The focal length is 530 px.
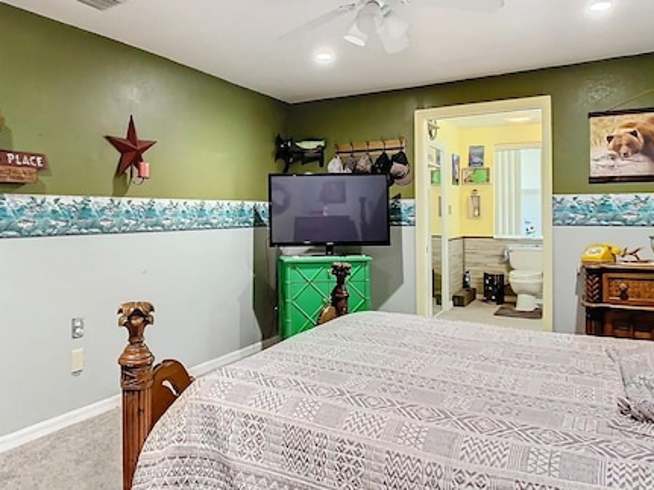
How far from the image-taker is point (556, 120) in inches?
168

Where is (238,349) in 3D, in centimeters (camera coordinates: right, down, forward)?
(-77, 89, 462)

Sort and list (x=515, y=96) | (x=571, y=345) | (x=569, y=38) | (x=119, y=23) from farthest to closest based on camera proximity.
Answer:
(x=515, y=96)
(x=569, y=38)
(x=119, y=23)
(x=571, y=345)

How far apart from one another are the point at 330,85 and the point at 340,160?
752 mm

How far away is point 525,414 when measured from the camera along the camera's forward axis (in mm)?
1584

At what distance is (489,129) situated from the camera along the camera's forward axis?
732 cm

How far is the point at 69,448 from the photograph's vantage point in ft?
9.23

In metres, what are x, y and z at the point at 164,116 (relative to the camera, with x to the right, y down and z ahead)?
(-1.20, -0.95, 3.77)

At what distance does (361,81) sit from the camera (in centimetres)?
457

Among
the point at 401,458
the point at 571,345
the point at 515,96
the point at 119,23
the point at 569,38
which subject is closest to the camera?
the point at 401,458

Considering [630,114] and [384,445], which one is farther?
[630,114]

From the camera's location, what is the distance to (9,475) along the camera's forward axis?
2.51m

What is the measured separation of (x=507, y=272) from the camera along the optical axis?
7.25 m

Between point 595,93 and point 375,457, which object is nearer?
point 375,457

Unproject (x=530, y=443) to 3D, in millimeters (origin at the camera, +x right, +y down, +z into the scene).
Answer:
(494, 484, 1414)

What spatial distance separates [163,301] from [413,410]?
2.61m

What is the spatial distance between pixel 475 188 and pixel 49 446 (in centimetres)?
610

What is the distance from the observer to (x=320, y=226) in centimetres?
459

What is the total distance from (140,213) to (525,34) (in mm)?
2791

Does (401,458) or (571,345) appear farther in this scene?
(571,345)

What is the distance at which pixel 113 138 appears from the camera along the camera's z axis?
3.33m

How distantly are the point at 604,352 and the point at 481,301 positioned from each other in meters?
5.02

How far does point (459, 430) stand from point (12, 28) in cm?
291
